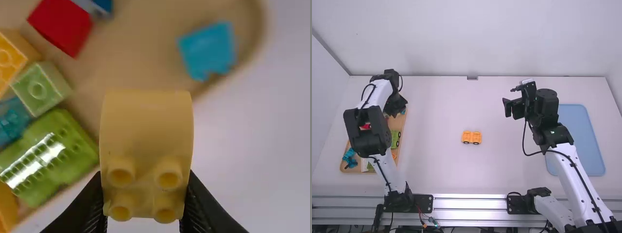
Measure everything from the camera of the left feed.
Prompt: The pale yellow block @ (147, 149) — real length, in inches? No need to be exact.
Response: 2

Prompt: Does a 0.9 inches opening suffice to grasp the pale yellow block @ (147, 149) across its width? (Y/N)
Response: N

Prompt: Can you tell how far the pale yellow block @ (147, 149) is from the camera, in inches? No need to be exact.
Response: 3

